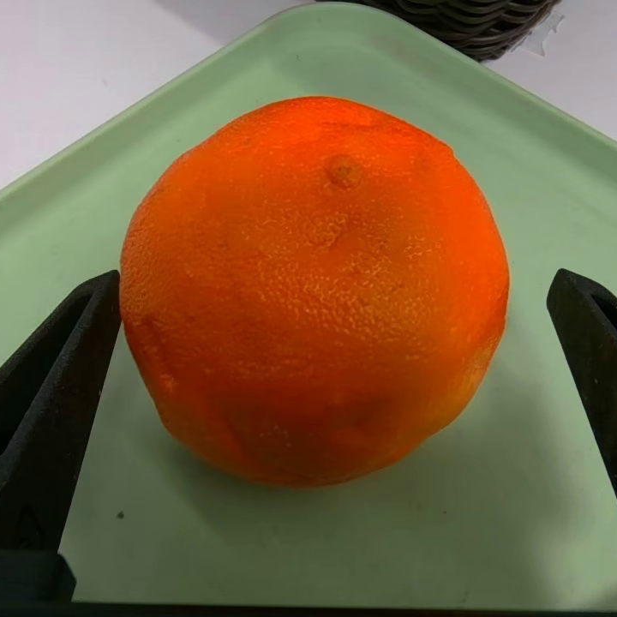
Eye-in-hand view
How about the orange, does it exceed 1.9 in across? Yes or no?
Answer:
yes
How far from the camera would you say the orange is (inches)? A rough figure will do.
Answer:
3 in
